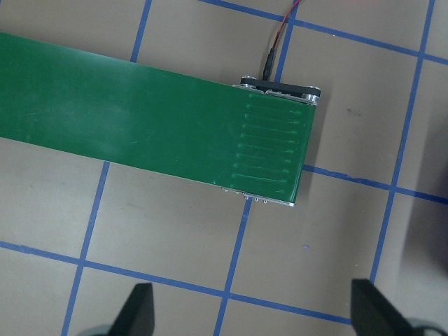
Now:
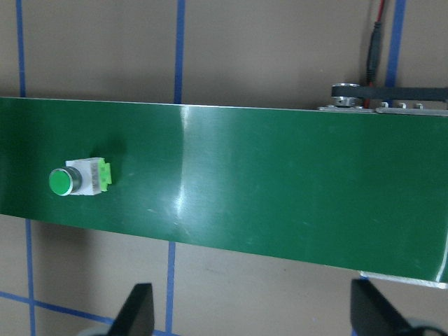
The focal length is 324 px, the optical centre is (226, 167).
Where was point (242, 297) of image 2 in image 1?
[154, 228]
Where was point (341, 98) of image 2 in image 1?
[246, 85]
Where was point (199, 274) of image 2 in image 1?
[121, 208]
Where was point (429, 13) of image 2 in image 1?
[301, 51]
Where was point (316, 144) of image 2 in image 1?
[228, 105]
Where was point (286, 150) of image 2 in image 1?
[208, 107]
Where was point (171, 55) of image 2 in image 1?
[131, 35]
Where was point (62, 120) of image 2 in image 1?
[37, 55]
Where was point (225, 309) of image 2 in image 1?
[138, 238]
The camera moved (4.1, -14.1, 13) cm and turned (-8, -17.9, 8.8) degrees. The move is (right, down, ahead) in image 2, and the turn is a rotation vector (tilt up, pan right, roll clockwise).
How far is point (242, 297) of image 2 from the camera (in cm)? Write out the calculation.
Same point in image 1: (154, 228)
Lens distortion: small
With the camera's turn undone = (154, 228) rotated by (8, 17.9, -8.8) degrees = (263, 184)
Parallax in y = 184 - 297 = -113 px
Pixels from centre = 184 - 167 = 17 px
Depth = (focal length * move down - pixels from centre * move ahead) / parallax = (324 * (-14.1) - 17 * 13) / (-113) = (-4568.4 - 221) / (-113) = -4789.4 / (-113) = 42.4 cm
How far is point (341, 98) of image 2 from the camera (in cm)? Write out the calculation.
Same point in image 1: (246, 85)
Lens distortion: small
With the camera's turn undone = (246, 85) rotated by (8, 17.9, -8.8) degrees = (338, 16)
Parallax in y = 16 - 98 = -82 px
Pixels from centre = 16 - 167 = -151 px
Depth = (focal length * move down - pixels from centre * move ahead) / parallax = (324 * (-14.1) - (-151) * 13) / (-82) = (-4568.4 - (-1963)) / (-82) = -2605.4 / (-82) = 31.8 cm
